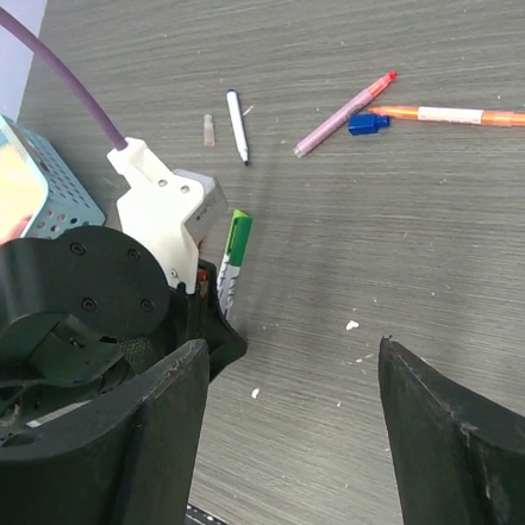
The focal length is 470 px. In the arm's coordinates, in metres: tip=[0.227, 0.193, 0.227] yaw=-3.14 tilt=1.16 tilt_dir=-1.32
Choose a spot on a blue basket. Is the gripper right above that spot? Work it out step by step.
Blue basket: at (68, 207)
Spot straight below the gripper: (442, 373)
Offset right in the picture ≈ -0.364 m
Offset up in the picture ≈ 0.180 m
Picture right, in the arm's axes = (cos(yaw), sin(yaw)) = (cos(-3.14), sin(-3.14)) = (-1.000, -0.002)
Picture up, in the arm's axes = (-sin(yaw), cos(yaw)) = (0.002, -1.000)
Move = offset right * picture right + offset up * picture up = -0.364 * (-1.000, -0.002) + 0.180 * (0.002, -1.000) = (0.364, -0.179) m
Target = tip + move = (0.227, 0.193) + (0.364, -0.179) = (0.591, 0.014) m
Distance to move = sqrt(0.364^2 + (-0.179)^2) = 0.406 m
Lined up (within 0.02 m)? 0.406 >= 0.02, so no
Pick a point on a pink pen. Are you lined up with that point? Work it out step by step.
Pink pen: at (364, 98)
Spot straight below the gripper: (442, 373)
Offset right in the picture ≈ -0.044 m
Offset up in the picture ≈ 0.226 m
Picture right, in the arm's axes = (cos(yaw), sin(yaw)) = (cos(-3.14), sin(-3.14)) = (-1.000, -0.002)
Picture up, in the arm's axes = (-sin(yaw), cos(yaw)) = (0.002, -1.000)
Move = offset right * picture right + offset up * picture up = -0.044 * (-1.000, -0.002) + 0.226 * (0.002, -1.000) = (0.044, -0.226) m
Target = tip + move = (0.227, 0.193) + (0.044, -0.226) = (0.271, -0.033) m
Distance to move = sqrt(0.044^2 + (-0.226)^2) = 0.230 m
Lined up (within 0.02 m)? 0.230 >= 0.02, so no
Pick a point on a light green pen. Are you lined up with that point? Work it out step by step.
Light green pen: at (239, 229)
Spot straight below the gripper: (442, 373)
Offset right in the picture ≈ -0.170 m
Offset up in the picture ≈ 0.134 m
Picture right, in the arm's axes = (cos(yaw), sin(yaw)) = (cos(-3.14), sin(-3.14)) = (-1.000, -0.002)
Picture up, in the arm's axes = (-sin(yaw), cos(yaw)) = (0.002, -1.000)
Move = offset right * picture right + offset up * picture up = -0.170 * (-1.000, -0.002) + 0.134 * (0.002, -1.000) = (0.170, -0.134) m
Target = tip + move = (0.227, 0.193) + (0.170, -0.134) = (0.397, 0.059) m
Distance to move = sqrt(0.170^2 + (-0.134)^2) = 0.216 m
Lined up (within 0.02 m)? 0.216 >= 0.02, so no
